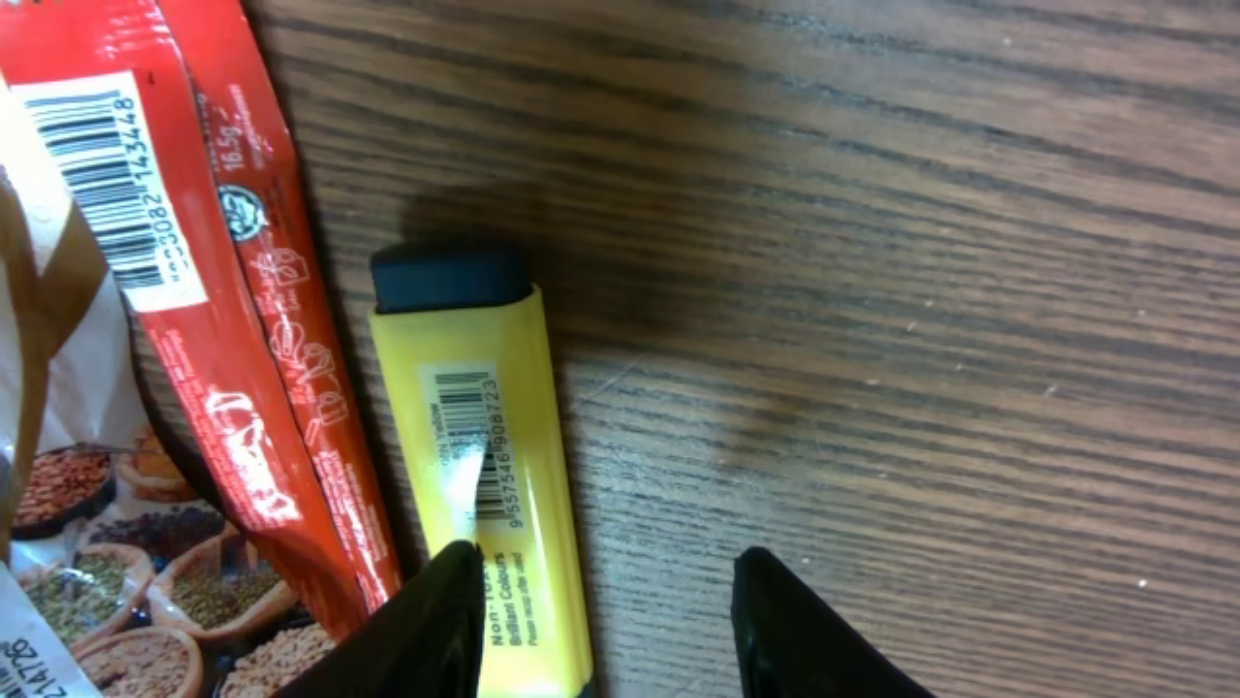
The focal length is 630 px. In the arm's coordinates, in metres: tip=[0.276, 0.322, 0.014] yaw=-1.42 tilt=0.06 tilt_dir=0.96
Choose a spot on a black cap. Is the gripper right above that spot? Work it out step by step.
Black cap: at (436, 280)
Spot straight below the gripper: (620, 492)
Gap right in the image: about -0.026 m
Gap up in the image: about 0.042 m
Image right, in the arm's axes = (cos(yaw), sin(yaw)) = (cos(-1.42), sin(-1.42)) = (0.150, -0.989)
Image up, in the arm's axes = (-sin(yaw), cos(yaw)) = (0.989, 0.150)
Move = gap right * image right + gap up * image up = -0.026 * (0.150, -0.989) + 0.042 * (0.989, 0.150) = (0.038, 0.032) m
Target = tip + move = (0.276, 0.322) + (0.038, 0.032) = (0.314, 0.354) m
Length of the move = sqrt(0.038^2 + 0.032^2) = 0.050 m
Lined up (within 0.02 m)? 0.050 >= 0.02, so no
